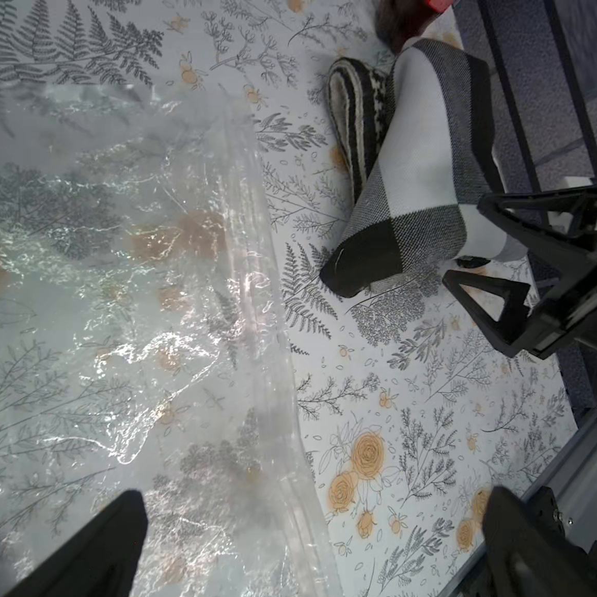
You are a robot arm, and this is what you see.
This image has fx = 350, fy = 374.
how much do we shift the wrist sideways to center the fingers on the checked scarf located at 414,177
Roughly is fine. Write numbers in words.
right nine centimetres
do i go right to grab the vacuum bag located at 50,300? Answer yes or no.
no
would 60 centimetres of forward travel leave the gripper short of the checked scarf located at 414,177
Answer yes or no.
no
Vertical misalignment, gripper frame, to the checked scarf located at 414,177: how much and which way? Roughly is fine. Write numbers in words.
up four centimetres
